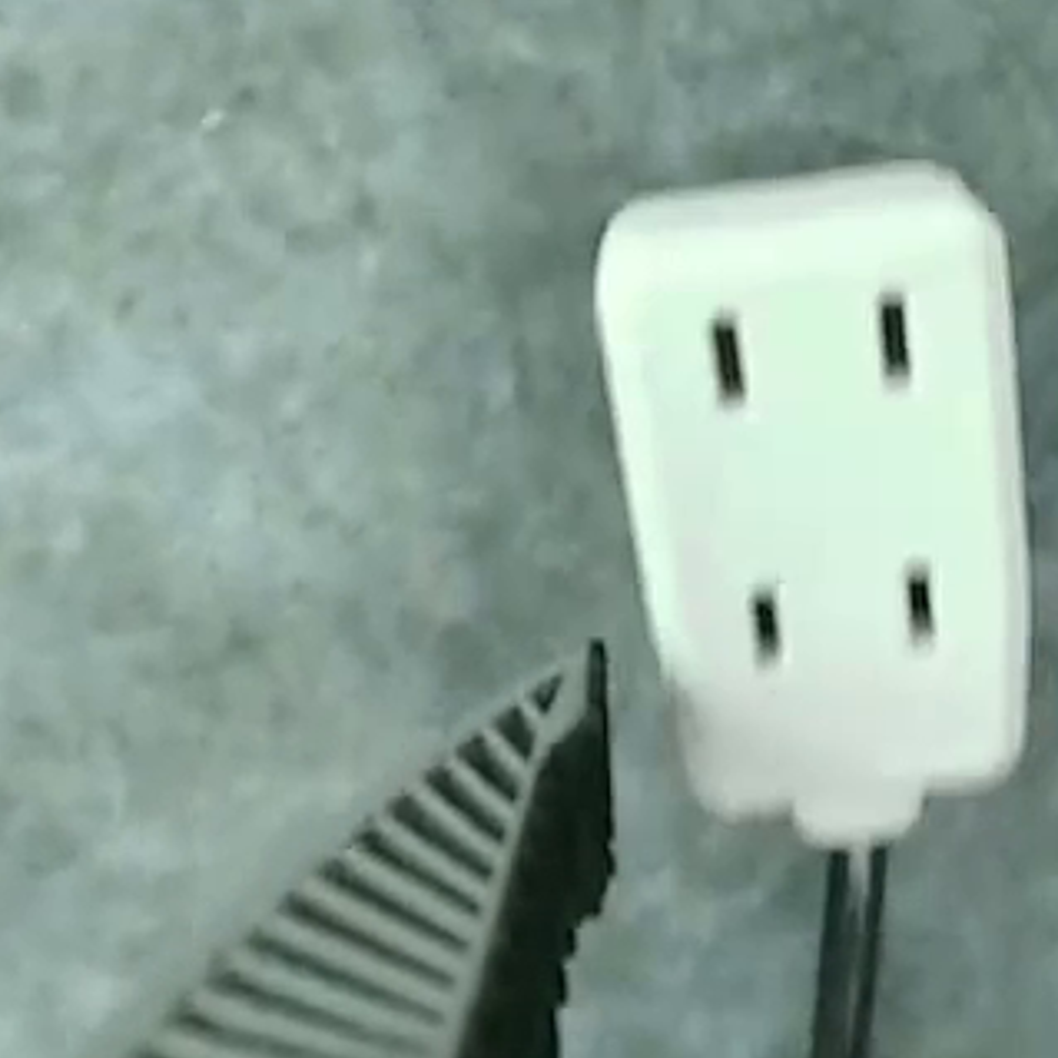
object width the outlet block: 3 cm.
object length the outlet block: 5 cm.
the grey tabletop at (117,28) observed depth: 11 cm.
